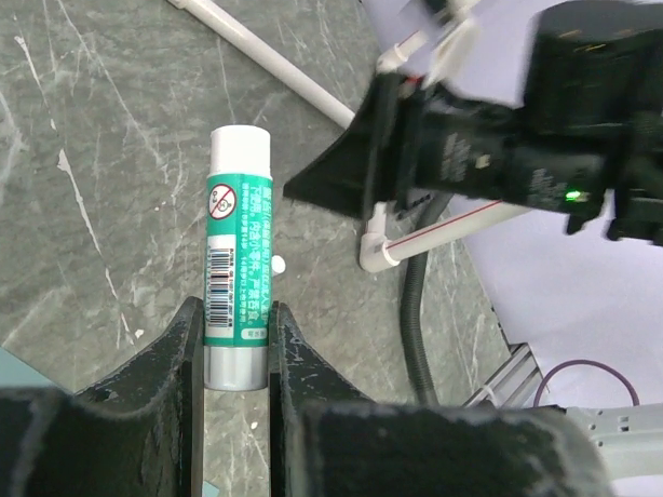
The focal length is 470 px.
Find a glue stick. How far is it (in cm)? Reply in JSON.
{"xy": [237, 262], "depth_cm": 12.6}
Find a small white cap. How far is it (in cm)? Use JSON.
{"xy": [240, 143], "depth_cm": 13.0}
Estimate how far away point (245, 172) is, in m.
0.13
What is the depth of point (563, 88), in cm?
24.8
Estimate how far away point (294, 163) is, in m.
0.59
